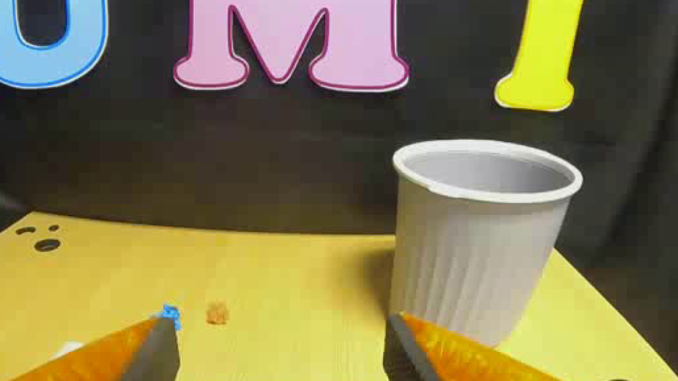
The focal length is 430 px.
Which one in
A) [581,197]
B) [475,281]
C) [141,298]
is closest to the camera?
[475,281]

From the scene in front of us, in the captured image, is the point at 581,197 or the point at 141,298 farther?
the point at 581,197

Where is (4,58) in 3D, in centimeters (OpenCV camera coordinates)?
(-58.5, -24.8, 53.4)

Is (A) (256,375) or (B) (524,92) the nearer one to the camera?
(A) (256,375)

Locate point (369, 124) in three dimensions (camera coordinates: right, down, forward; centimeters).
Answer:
(5.1, -12.1, 68.5)

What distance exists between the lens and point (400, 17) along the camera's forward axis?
1.965ft

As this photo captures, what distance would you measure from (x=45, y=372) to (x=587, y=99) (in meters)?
0.85

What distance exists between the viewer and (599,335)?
491 mm

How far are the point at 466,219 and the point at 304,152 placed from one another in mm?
360

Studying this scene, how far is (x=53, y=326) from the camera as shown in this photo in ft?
1.54

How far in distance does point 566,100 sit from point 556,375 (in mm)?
530

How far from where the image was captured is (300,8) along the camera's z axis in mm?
573

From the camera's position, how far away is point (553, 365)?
45.1 centimetres

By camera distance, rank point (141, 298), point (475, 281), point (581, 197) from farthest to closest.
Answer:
point (581, 197)
point (141, 298)
point (475, 281)

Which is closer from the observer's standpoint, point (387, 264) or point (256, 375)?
point (256, 375)

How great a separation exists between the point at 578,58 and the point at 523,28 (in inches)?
5.24

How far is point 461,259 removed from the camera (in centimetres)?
42.8

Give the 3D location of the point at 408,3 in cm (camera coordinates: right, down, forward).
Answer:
(11.7, -32.2, 58.8)

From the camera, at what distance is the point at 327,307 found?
597 millimetres

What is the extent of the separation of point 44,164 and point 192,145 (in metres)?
0.32

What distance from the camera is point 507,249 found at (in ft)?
1.35

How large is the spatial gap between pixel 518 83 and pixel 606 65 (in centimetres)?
20.6

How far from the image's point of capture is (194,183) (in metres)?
0.72
